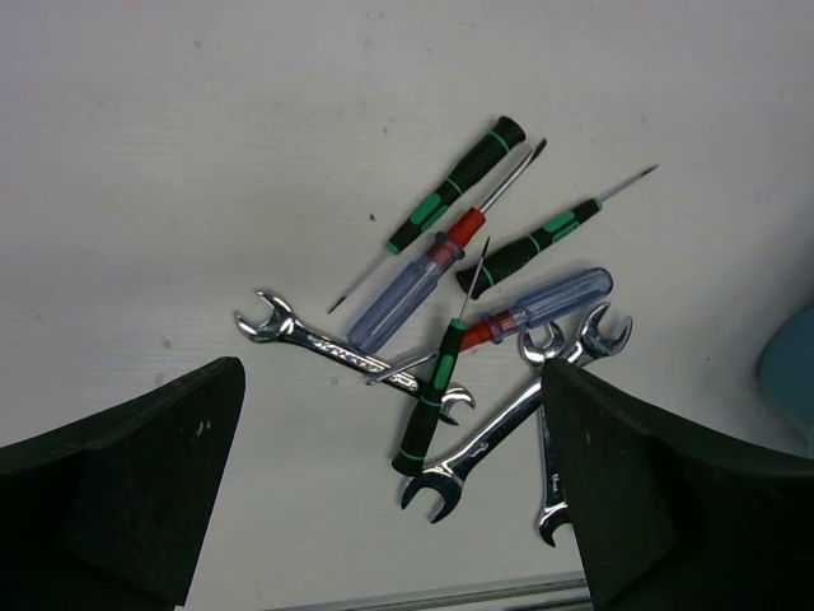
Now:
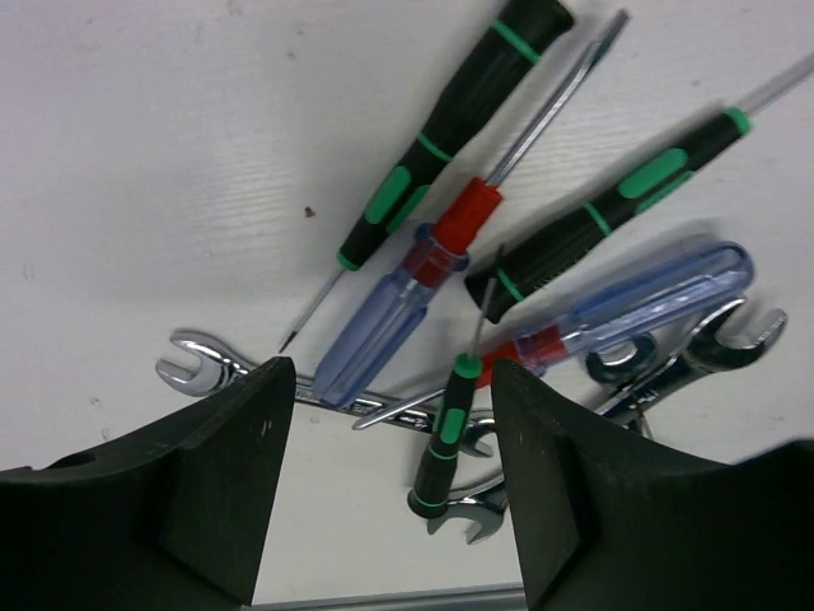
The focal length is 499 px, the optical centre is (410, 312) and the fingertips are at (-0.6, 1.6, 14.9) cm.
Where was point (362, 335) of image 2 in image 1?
[392, 298]
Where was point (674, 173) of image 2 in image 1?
[570, 221]
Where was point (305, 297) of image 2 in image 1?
[357, 273]
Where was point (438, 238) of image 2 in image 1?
[450, 237]
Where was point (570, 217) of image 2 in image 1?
[519, 239]
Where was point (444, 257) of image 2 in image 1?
[453, 249]
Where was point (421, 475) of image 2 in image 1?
[408, 430]
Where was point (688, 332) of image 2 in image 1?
[582, 325]
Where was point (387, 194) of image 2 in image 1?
[425, 207]
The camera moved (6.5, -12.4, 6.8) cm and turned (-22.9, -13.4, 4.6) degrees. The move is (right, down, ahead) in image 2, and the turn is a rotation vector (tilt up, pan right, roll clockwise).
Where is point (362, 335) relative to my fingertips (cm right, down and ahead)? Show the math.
Match in image 1: (392, 298)
Lens distortion: small
Without the rotation = (392, 298) rotated by (22.9, 13.4, -4.6) degrees = (506, 78)
Disparity in y = 78 − 335 = -257 px
Pixels from centre = 78 − 312 = -234 px
Depth = (focal length × move down − pixels from centre × move ahead) ÷ disparity = (499 × (-12.4) − (-234) × 6.8) ÷ (-257) = (-6187.6 − (-1591.2)) ÷ (-257) = -4596.4 ÷ (-257) = 17.9 cm
Right of the camera = (x − centre x) × depth ÷ focal length = (362 − 410) × 17.9 ÷ 499 = -1.7 cm
Down from the camera = (y − centre y) × depth ÷ focal length = (335 − 312) × 17.9 ÷ 499 = 0.8 cm
From the fingertips = (right, down, depth) − fingertips = (-1.7, 0.8, 17.9) − (-0.6, 1.6, 14.9) = (-1.1, -0.8, 3.0) cm
Would closing now pinch that exact spot? no
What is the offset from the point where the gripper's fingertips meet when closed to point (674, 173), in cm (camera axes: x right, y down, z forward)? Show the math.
Match in image 1: (570, 221)
Lens distortion: small
Without the rotation = (570, 221) rotated by (22.9, 13.4, -4.6) degrees = (742, -69)
Disparity in y = -69 − 173 = -242 px
Pixels from centre = -69 − 312 = -381 px
Depth = (focal length × move down − pixels from centre × move ahead) ÷ disparity = (499 × (-12.4) − (-381) × 6.8) ÷ (-242) = (-6187.6 − (-2590.8)) ÷ (-242) = -3596.8 ÷ (-242) = 14.9 cm
Right of the camera = (x − centre x) × depth ÷ focal length = (674 − 410) × 14.9 ÷ 499 = 7.9 cm
Down from the camera = (y − centre y) × depth ÷ focal length = (173 − 312) × 14.9 ÷ 499 = -4.2 cm
From the fingertips = (right, down, depth) − fingertips = (7.9, -4.2, 14.9) − (-0.6, 1.6, 14.9) = (8.5, -5.8, 0.0) cm
Would closing now pinch that exact spot? no
